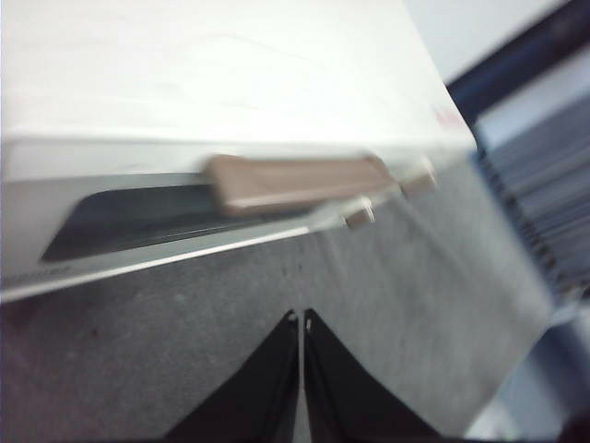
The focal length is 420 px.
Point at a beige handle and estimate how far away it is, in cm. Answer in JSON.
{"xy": [296, 182], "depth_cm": 20.9}
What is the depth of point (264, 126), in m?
0.191
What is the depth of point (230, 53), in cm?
19.6
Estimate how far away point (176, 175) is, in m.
0.189
